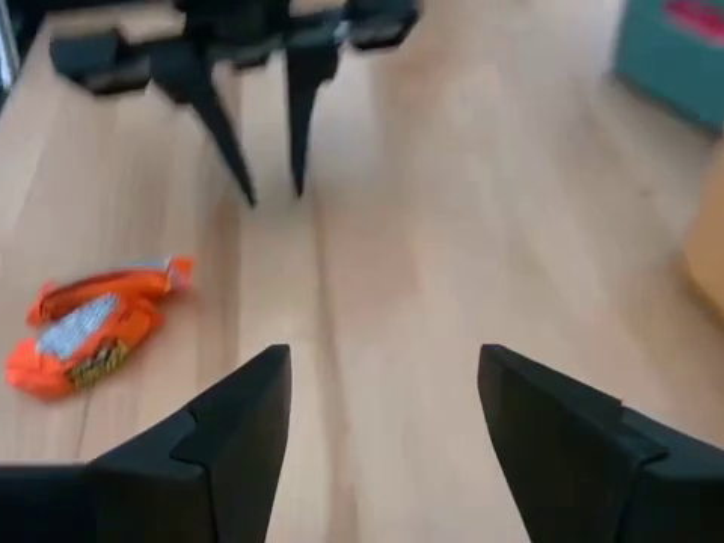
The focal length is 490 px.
Distance from the fingertips to the teal bin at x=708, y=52: 0.293 metres.
